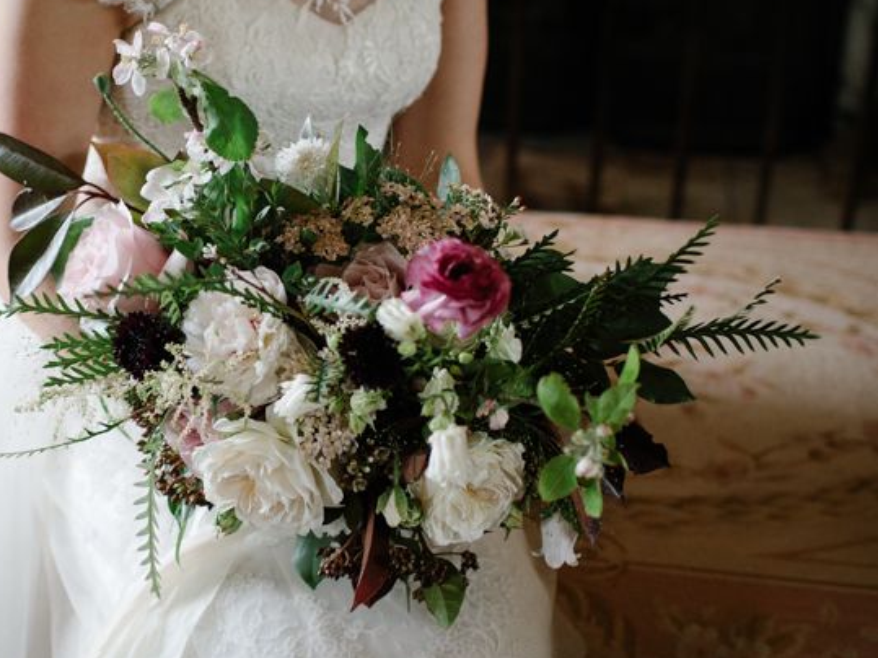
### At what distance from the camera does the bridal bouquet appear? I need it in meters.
Roughly 1.31 m

